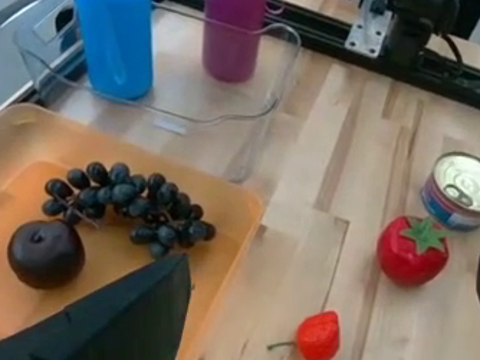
- the dark round fruit at x=43, y=247 L/R of the gripper: left
- remaining TCP advance to the dark round fruit at x=43, y=247: 8.9 inches
